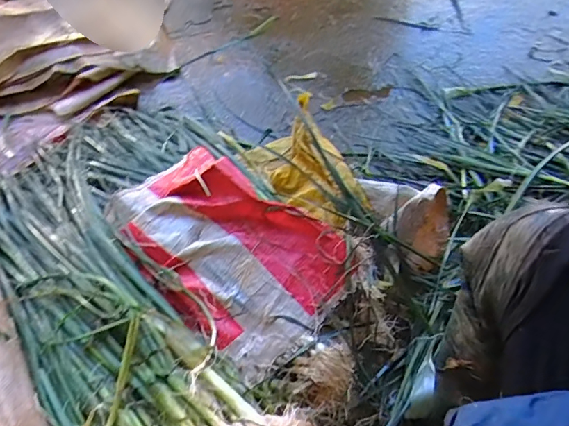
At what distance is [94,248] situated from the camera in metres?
0.72

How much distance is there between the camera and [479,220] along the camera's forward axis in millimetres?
859

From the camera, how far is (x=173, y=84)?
1.28m

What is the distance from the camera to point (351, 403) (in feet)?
2.00

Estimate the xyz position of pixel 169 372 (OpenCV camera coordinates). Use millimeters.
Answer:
(-150, 208, 583)

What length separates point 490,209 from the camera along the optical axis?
89.6cm

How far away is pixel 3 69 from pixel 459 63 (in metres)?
1.28

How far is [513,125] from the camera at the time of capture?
1053 millimetres

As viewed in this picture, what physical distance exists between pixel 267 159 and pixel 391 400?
46.6 cm

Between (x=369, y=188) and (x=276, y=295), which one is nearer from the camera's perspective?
(x=276, y=295)

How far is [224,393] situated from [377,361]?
23.5 centimetres

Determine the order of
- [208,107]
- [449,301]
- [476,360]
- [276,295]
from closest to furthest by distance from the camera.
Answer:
[476,360] < [276,295] < [449,301] < [208,107]

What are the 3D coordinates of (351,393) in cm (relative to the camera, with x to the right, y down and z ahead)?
(9.1, 24.7, 60.9)

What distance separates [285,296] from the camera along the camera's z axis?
24.88 inches

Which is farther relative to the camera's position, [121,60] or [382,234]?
[121,60]

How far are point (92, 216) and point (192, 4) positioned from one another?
1027mm

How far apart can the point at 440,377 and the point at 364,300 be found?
0.14 meters

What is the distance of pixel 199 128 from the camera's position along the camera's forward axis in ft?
3.16

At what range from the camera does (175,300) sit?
66.7 cm

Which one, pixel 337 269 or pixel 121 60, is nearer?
pixel 337 269

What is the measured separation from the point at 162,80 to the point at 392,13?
0.76 m

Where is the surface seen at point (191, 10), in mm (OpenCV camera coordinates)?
(-312, -680, 1500)

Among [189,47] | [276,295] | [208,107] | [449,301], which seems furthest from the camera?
[189,47]
